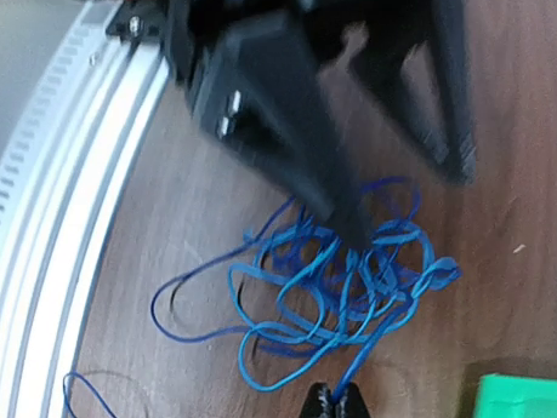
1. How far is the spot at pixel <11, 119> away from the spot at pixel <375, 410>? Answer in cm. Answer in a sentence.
The spot at pixel <375, 410> lies at a distance from the spot at pixel <11, 119> of about 36.9cm.
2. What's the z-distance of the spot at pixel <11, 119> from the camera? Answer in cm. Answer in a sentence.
From where the picture was taken, the spot at pixel <11, 119> is about 31.2cm away.
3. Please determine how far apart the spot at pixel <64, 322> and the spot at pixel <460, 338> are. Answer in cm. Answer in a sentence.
From the spot at pixel <64, 322> to the spot at pixel <460, 338> it is 26.8cm.
